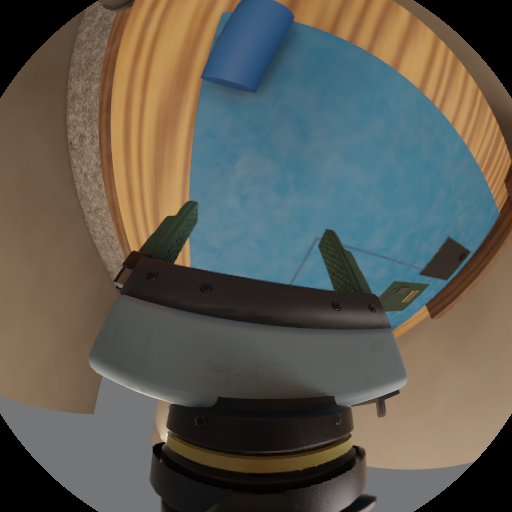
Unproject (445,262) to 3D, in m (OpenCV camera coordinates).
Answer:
(0.704, 0.024, 0.407)

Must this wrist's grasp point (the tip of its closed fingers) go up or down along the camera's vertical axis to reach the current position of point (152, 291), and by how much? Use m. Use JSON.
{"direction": "down", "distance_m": 0.039}

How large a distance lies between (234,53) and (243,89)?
0.07 m

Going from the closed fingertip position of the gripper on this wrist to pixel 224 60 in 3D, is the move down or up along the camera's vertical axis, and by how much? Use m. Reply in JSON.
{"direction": "up", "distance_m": 0.195}

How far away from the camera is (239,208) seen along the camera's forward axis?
34.7 cm

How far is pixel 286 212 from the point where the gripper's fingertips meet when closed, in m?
0.21

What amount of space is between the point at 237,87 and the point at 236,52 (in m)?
0.07

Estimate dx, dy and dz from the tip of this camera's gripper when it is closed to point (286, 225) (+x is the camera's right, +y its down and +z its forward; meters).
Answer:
(0.058, -0.037, 0.220)

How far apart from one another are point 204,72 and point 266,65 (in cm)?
7.8

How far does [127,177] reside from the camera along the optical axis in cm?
30.0

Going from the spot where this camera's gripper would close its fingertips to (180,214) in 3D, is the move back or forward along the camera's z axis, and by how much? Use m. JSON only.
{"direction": "back", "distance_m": 0.034}

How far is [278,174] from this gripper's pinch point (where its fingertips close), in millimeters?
189

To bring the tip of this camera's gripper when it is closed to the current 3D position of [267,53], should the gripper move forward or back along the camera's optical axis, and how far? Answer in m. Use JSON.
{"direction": "back", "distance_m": 0.032}

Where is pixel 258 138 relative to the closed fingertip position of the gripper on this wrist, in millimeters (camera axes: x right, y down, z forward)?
(-1, -164, 102)

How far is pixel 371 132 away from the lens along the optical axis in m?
0.22

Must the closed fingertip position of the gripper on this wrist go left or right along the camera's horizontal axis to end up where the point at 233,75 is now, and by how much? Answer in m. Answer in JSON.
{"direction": "left", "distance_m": 0.031}

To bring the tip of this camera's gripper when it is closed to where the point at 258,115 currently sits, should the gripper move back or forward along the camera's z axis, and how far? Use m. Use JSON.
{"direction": "forward", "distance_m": 0.075}

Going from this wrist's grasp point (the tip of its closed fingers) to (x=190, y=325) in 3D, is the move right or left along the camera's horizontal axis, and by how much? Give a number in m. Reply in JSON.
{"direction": "left", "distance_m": 0.024}

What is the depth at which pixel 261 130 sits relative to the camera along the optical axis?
0.24m

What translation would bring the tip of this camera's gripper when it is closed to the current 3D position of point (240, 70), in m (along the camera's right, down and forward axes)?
(-0.023, -0.186, -0.021)
